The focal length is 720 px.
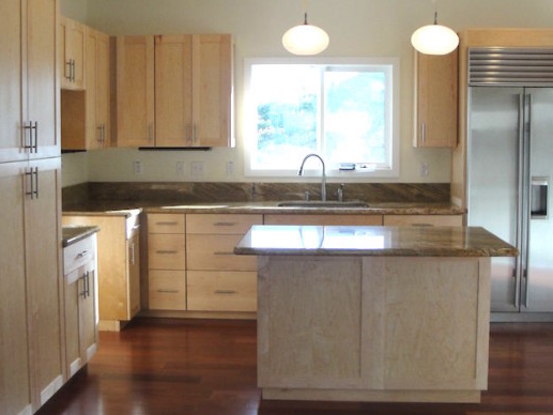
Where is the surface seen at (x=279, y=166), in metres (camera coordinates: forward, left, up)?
(5.80, -0.03, 0.33)

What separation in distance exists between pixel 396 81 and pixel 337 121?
55 centimetres

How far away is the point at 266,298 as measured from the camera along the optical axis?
361cm

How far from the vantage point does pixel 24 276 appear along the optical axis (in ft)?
10.7

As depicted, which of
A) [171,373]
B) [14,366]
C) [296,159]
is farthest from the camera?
[296,159]

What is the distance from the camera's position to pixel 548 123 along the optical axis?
5096 mm

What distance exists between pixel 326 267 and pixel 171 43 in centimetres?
257

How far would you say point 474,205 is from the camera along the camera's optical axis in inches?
203

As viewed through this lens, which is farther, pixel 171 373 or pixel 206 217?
pixel 206 217

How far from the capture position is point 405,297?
359cm

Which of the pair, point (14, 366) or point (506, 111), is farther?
point (506, 111)

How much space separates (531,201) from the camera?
5.14 metres

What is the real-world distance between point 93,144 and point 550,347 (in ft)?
11.1

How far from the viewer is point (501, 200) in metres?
5.16

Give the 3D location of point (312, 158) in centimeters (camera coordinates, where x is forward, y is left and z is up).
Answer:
(578, -29, 39)

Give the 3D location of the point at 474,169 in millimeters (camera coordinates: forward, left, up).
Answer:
(5141, -1407, 271)

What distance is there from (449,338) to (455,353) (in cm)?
8

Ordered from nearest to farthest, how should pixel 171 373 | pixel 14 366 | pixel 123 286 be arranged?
pixel 14 366
pixel 171 373
pixel 123 286

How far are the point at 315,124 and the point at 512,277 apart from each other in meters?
1.90

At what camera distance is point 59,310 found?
3.71 metres

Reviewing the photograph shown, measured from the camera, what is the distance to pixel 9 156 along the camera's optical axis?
3092 millimetres

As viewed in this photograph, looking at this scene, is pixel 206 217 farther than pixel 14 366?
Yes

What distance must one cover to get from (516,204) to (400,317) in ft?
6.49
